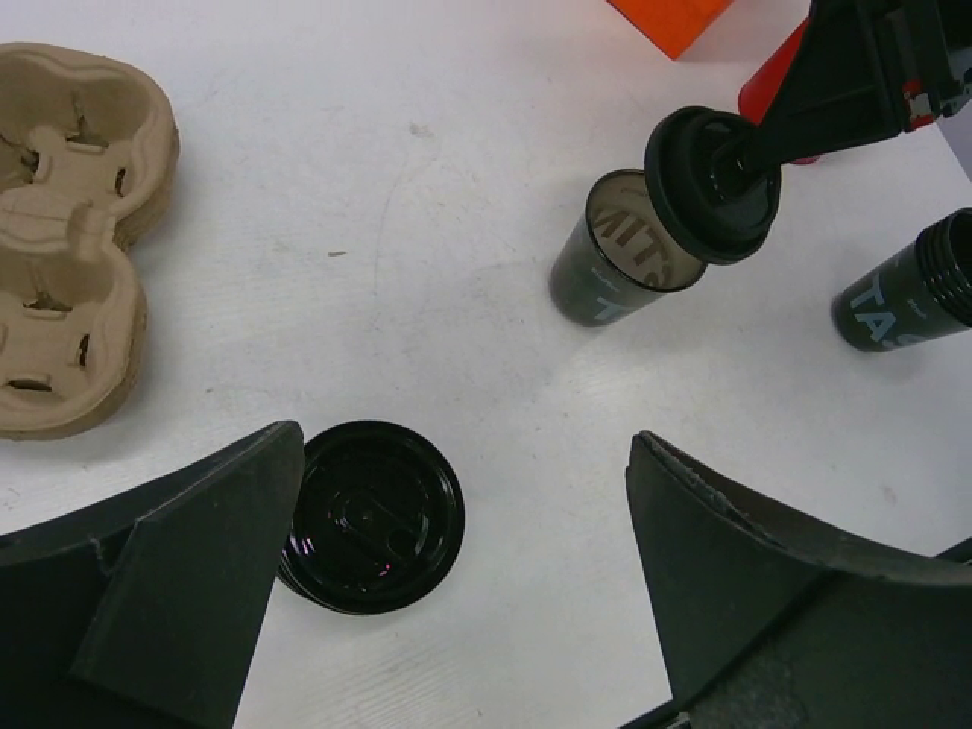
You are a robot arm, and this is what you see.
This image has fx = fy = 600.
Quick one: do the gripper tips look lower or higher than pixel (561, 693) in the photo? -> higher
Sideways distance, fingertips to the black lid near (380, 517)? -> 1.8 inches to the left
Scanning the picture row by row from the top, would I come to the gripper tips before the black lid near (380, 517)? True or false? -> true
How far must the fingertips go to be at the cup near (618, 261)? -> 10.3 inches
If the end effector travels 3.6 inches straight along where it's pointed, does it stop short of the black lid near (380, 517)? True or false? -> false
